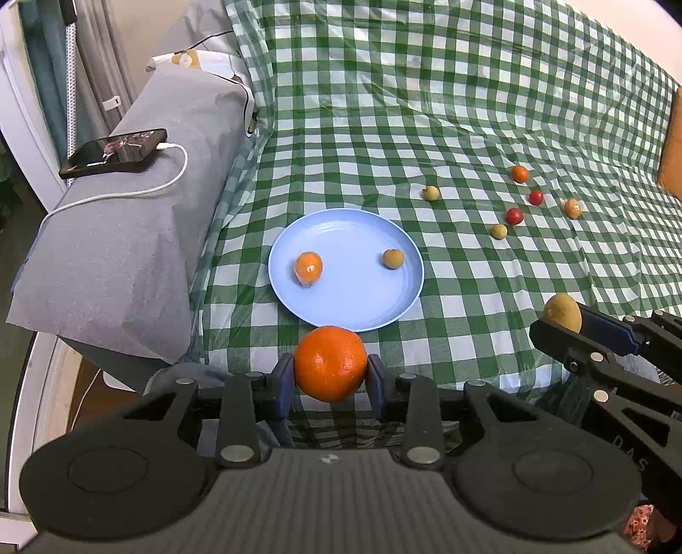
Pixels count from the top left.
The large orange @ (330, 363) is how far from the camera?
0.132m.
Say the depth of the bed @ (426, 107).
0.626m.
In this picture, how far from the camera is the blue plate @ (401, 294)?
0.389m.
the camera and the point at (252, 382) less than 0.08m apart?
No.
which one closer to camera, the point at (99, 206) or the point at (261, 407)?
The point at (261, 407).
